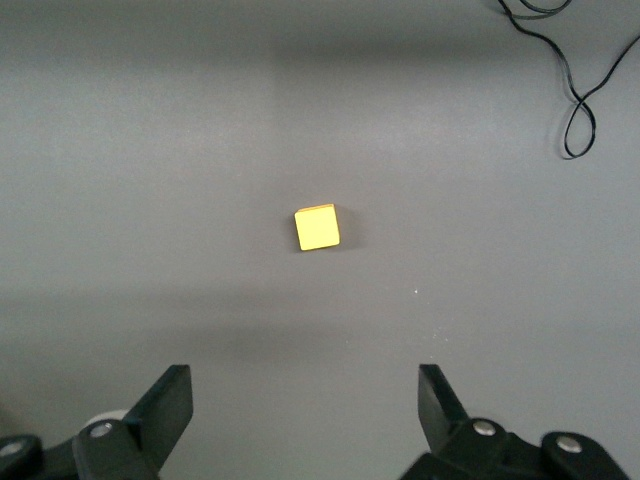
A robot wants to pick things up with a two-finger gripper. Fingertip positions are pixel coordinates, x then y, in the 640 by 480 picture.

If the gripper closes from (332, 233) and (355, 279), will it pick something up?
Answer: No

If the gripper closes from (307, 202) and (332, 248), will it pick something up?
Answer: Yes

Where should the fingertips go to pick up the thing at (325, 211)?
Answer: [[293, 230], [344, 220]]

